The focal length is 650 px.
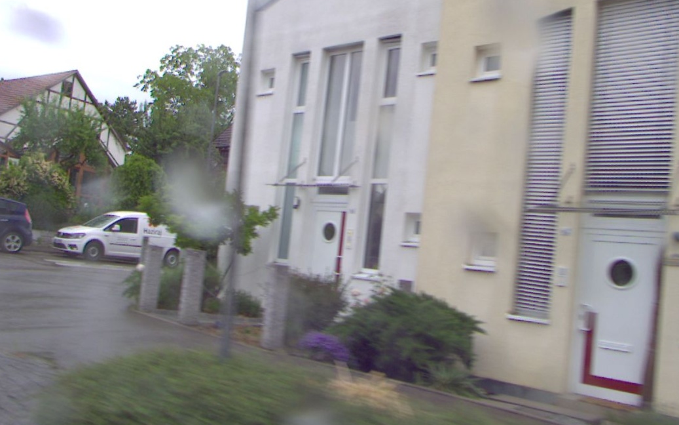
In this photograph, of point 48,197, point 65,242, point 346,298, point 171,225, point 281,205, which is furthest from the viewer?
point 48,197

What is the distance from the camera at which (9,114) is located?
36.9 metres

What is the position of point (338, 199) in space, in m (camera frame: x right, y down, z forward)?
(-0.03, -0.22, 11.86)

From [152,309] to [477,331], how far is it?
469 centimetres

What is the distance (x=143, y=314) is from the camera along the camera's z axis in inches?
362

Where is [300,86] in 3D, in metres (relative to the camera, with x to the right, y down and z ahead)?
(-0.79, -2.41, 12.91)

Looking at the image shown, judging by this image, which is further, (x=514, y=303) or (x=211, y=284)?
(x=211, y=284)

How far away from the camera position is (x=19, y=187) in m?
22.5

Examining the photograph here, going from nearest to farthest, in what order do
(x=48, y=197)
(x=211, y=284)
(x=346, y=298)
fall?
(x=346, y=298) < (x=211, y=284) < (x=48, y=197)

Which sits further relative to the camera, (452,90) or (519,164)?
(452,90)

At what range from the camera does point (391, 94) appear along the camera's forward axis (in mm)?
12617

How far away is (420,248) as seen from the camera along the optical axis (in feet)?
32.1

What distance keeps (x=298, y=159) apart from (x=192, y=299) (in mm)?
4664

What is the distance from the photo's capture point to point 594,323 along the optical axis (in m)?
8.08

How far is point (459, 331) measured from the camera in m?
7.67

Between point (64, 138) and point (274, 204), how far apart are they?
19.5 m

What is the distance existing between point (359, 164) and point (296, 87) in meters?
2.50

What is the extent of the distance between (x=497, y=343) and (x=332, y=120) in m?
5.65

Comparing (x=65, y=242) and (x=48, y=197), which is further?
(x=48, y=197)

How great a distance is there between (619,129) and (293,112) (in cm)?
648

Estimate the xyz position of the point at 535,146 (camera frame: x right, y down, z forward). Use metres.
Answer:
(2.65, -0.86, 8.87)

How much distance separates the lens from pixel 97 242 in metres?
21.4

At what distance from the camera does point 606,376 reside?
8.01 metres
